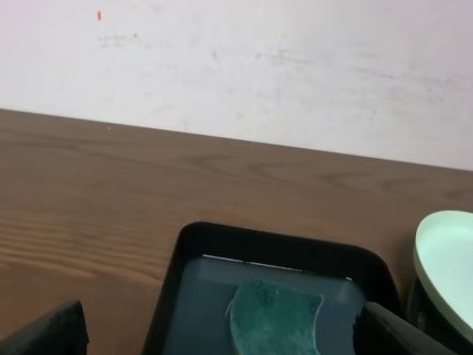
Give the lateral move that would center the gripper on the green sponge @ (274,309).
right 4.5 cm

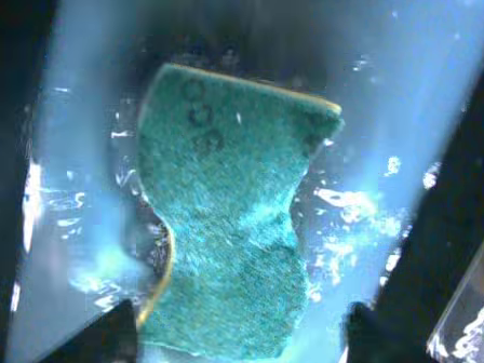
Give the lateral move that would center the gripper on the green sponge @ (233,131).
left 0.2 cm

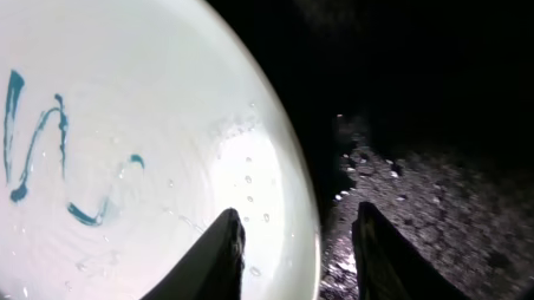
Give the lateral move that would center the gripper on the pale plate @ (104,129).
left 6.3 cm

